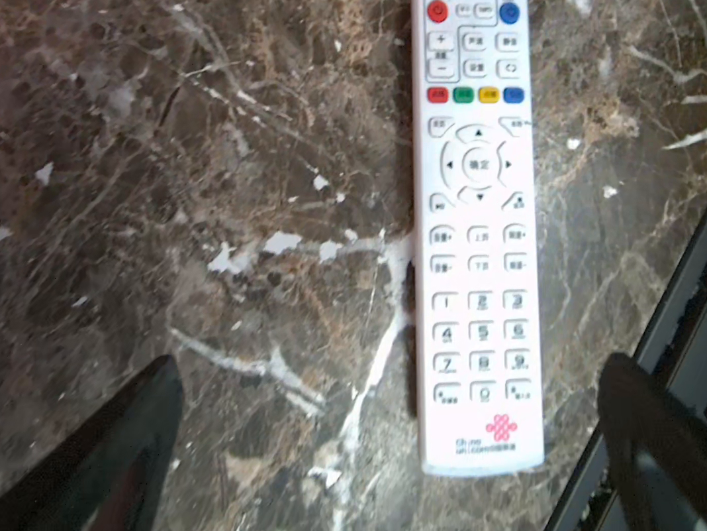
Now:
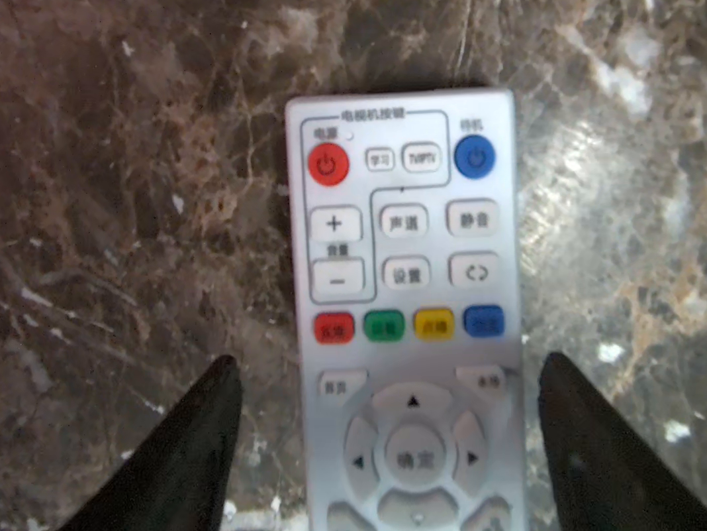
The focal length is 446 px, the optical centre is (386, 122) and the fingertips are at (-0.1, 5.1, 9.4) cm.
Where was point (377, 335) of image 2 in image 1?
[460, 99]
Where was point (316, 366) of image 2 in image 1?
[428, 114]
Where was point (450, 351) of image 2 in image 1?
[497, 108]
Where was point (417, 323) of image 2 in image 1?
[480, 93]
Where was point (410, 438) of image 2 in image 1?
[477, 152]
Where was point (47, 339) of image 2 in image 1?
[250, 122]
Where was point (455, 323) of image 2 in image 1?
[499, 95]
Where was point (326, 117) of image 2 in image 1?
out of view
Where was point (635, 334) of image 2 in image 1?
[586, 134]
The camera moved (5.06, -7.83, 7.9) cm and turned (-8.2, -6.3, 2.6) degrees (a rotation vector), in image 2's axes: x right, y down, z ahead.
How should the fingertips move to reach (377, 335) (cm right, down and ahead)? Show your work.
Same point in image 1: (460, 99)
Lens distortion: small
With the camera's turn undone = (460, 99) rotated by (8.2, 6.3, -2.6) degrees = (511, 28)
Shift in y = 28 − 335 = -307 px
Pixels from centre = 28 − 122 = -94 px
Depth = (focal length × move down − pixels from centre × move ahead) / shift = (446 × (-7.83) − (-94) × 7.9) / (-307) = (-3492.18 − (-742.6)) / (-307) = -2749.58 / (-307) = 9.0 cm
Right of the camera ≈ -0.2 cm
Down from the camera ≈ 4.0 cm
Offset = (right, down, depth) − fingertips = (-0.2, 4.0, 9.0) − (-0.1, 5.1, 9.4) = (-0.1, -1.1, -0.4) cm
Would the fingertips close on that exact spot? maybe
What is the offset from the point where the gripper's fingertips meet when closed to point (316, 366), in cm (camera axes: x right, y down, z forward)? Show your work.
Same point in image 1: (428, 114)
Lens distortion: small
With the camera's turn undone = (428, 114) rotated by (8.2, 6.3, -2.6) degrees = (477, 46)
Shift in y = 46 − 366 = -320 px
Pixels from centre = 46 − 122 = -76 px
Depth = (focal length × move down − pixels from centre × move ahead) / shift = (446 × (-7.83) − (-76) × 7.9) / (-320) = (-3492.18 − (-600.4)) / (-320) = -2891.78 / (-320) = 9.0 cm
Right of the camera ≈ -1.4 cm
Down from the camera ≈ 4.6 cm
Offset = (right, down, depth) − fingertips = (-1.4, 4.6, 9.0) − (-0.1, 5.1, 9.4) = (-1.3, -0.5, -0.4) cm
Would the fingertips close on that exact spot? yes
